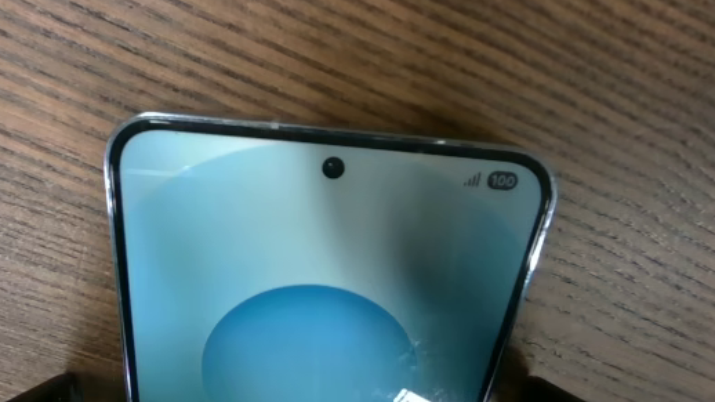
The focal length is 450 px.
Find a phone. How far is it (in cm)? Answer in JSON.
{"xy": [327, 250], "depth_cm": 8.0}
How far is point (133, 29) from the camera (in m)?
0.068
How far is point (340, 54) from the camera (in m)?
0.070
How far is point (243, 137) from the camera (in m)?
0.072
